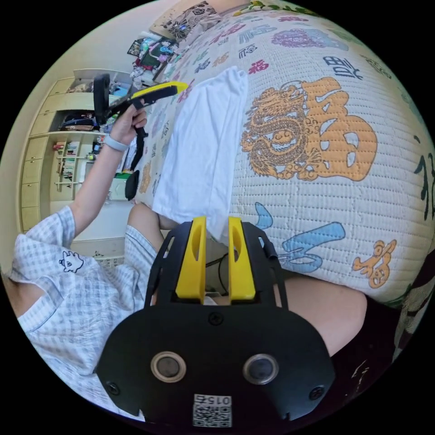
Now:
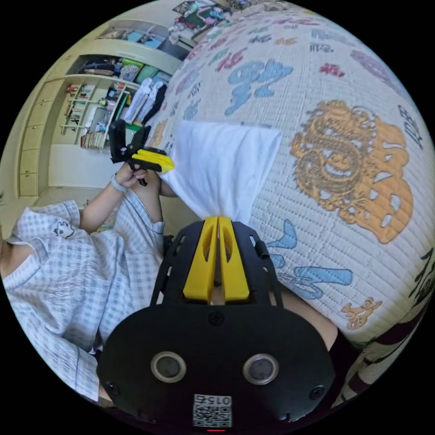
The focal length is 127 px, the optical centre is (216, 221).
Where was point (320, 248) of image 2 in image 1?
[295, 214]
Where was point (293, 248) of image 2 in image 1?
[271, 225]
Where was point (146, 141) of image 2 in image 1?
[138, 184]
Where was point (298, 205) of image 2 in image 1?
[261, 187]
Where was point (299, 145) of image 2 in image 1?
[247, 141]
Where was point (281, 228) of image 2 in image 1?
[255, 212]
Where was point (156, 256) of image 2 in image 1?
hidden
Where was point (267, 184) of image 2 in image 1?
[234, 181]
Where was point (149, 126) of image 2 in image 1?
[137, 171]
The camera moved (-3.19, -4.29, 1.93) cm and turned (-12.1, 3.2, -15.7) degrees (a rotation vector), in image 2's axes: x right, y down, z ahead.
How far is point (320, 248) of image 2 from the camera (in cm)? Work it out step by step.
Same point in image 1: (295, 214)
Lens distortion: too large to triangulate
Depth by eye ≈ 11.5 cm
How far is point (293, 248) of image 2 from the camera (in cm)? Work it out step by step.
Same point in image 1: (271, 225)
Lens distortion: too large to triangulate
Depth by eye ≈ 13.8 cm
